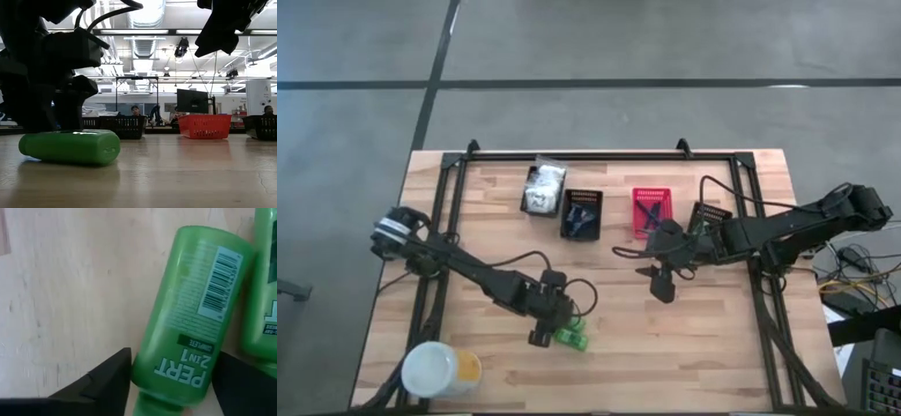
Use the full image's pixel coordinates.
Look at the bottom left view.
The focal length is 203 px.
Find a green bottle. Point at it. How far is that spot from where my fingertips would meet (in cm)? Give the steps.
Where the fingertips would meet: pixel (171, 357), depth ≈ 11.0 cm
Green bottle: pixel (191, 326), depth ≈ 8.3 cm
Ahead = object depth - fingertip depth = 8.3 - 11.0 = -2.7 cm
Right of the fingertips ≈ 0.6 cm
Down from the fingertips ≈ -1.7 cm
Distance = sqrt(ahead^2 + right^2 + down^2) = sqrt((-2.7)^2 + 0.6^2 + (-1.7)^2) = 3.2 cm
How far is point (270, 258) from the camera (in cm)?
8.4
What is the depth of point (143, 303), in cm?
11.3
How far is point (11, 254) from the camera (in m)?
0.122
